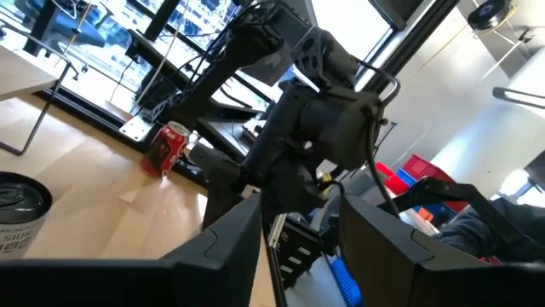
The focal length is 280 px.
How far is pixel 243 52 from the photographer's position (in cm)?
53.9

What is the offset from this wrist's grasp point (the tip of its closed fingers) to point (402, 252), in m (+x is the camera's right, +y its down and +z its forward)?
(0.018, 0.003, -0.048)

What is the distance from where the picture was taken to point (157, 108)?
26.50 inches

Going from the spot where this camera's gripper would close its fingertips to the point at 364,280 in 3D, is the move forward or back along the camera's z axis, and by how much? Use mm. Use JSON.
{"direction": "back", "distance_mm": 26}

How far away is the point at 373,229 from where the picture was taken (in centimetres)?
7.5

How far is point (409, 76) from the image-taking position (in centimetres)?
335.0

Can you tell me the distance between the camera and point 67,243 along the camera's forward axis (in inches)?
14.57

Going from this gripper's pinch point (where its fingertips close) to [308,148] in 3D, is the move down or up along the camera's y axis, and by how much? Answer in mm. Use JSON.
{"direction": "up", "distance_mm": 28}

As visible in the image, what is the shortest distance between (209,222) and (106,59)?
310.2 centimetres

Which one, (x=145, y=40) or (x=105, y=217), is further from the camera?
(x=145, y=40)

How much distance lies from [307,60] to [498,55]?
3944 mm

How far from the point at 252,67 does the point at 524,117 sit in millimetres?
3064

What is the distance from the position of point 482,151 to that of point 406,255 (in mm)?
3529

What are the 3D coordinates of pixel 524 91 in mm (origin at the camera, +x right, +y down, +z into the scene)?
(2565, -668, 2809)

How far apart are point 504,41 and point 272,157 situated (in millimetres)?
3970

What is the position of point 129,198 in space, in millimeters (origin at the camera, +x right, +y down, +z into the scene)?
(-274, 78, 515)

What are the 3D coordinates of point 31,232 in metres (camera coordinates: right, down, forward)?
(-0.185, 0.057, 0.207)

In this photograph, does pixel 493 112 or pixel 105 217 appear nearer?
pixel 105 217

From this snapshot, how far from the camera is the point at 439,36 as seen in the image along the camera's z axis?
10.467 feet

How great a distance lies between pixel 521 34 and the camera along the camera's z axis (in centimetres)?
299.2

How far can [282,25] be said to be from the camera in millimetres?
422

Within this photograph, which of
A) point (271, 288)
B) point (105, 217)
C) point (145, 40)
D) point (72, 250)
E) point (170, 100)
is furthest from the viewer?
point (145, 40)

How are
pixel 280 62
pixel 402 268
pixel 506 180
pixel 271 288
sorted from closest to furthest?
pixel 402 268, pixel 271 288, pixel 280 62, pixel 506 180

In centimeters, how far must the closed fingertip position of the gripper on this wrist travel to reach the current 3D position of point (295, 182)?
19.6

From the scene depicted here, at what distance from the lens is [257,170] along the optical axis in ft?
1.041

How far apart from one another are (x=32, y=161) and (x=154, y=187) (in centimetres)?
21.0

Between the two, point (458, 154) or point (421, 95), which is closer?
point (458, 154)
